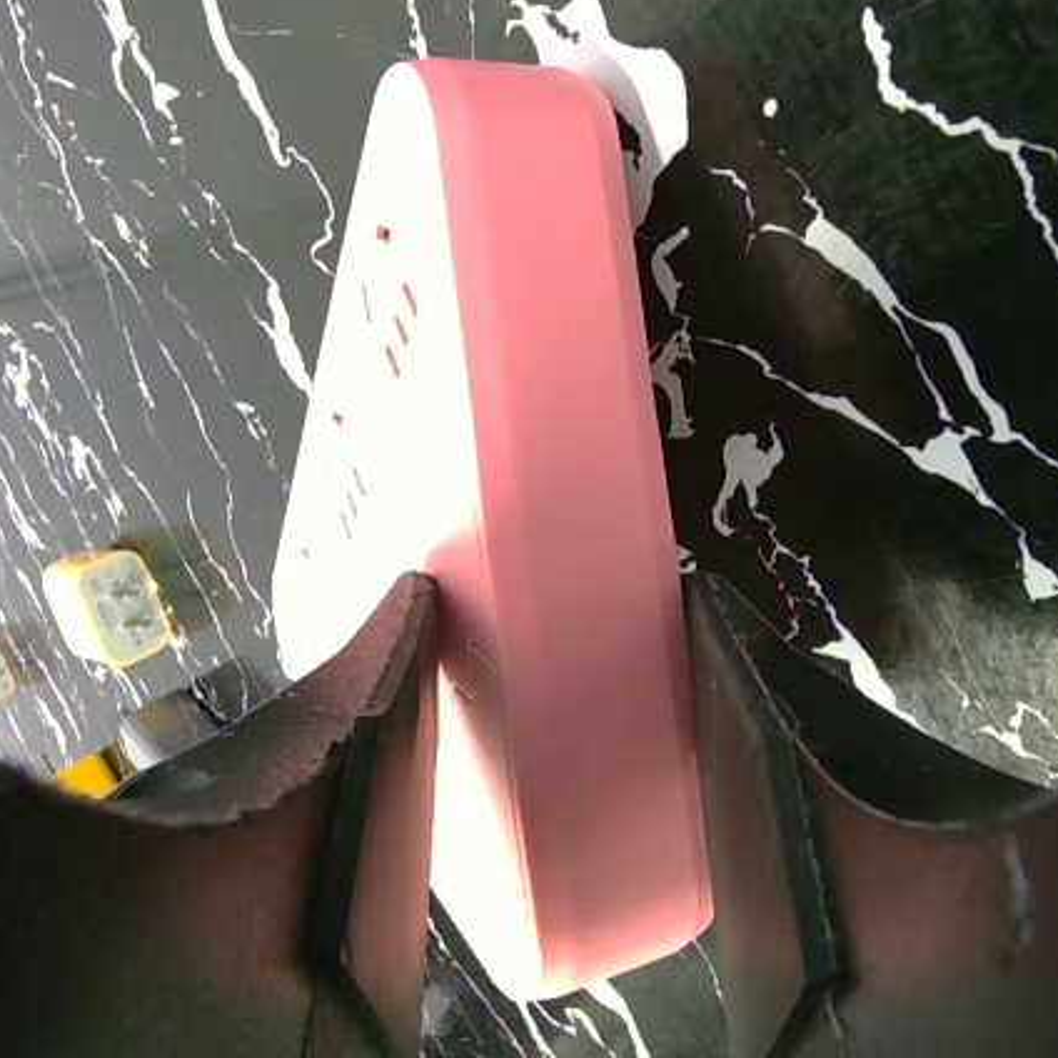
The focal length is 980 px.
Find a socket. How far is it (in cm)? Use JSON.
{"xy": [527, 487], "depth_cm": 12.7}
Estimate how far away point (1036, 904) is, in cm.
4.3
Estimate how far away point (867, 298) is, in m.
0.135
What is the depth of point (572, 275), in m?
0.130
